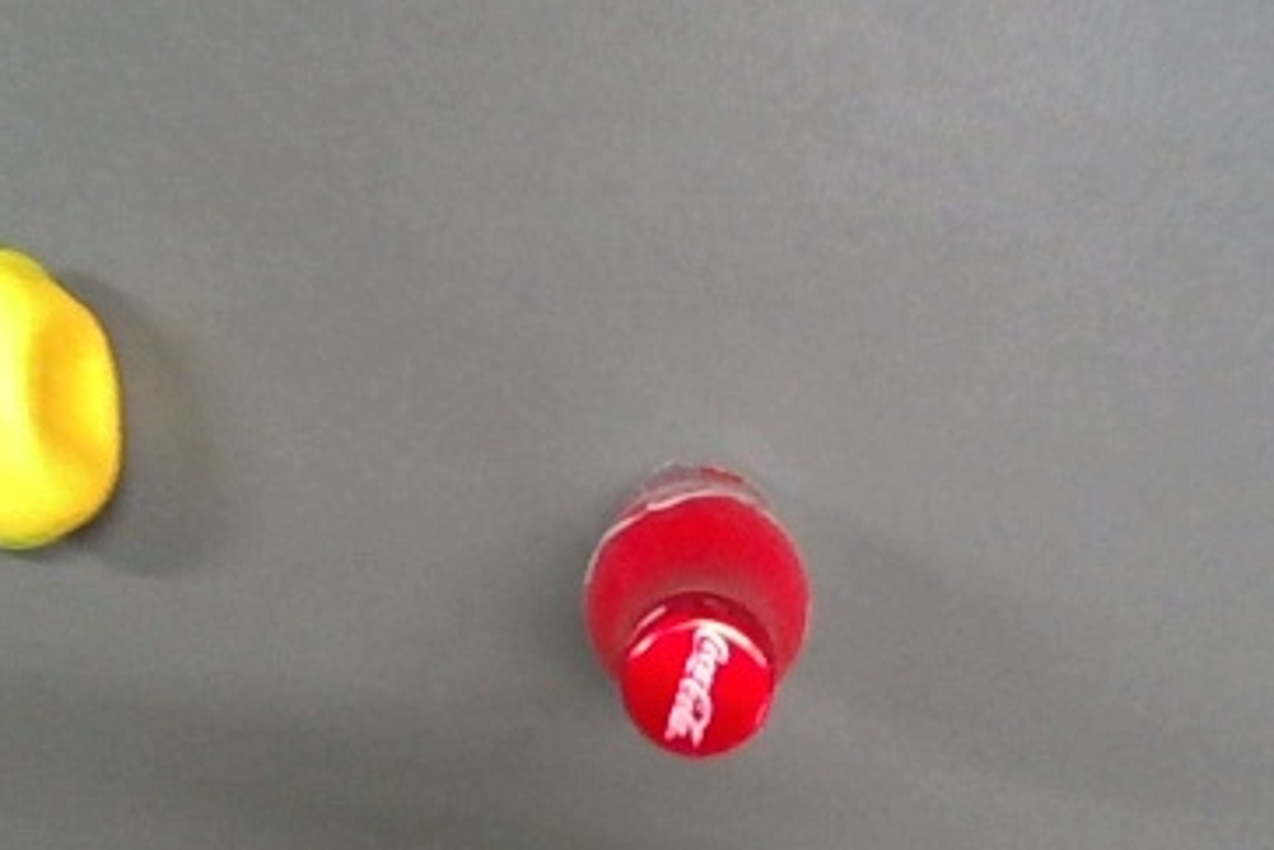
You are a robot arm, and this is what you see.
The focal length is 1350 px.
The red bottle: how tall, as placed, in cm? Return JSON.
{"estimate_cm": 18.8}
